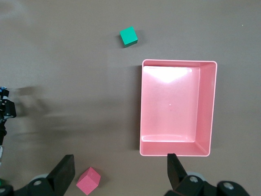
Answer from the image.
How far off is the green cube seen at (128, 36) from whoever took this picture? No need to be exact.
55 centimetres
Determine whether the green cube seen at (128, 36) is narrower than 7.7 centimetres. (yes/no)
yes
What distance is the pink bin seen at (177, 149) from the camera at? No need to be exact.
58 centimetres
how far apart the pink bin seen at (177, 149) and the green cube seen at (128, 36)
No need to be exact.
44 centimetres
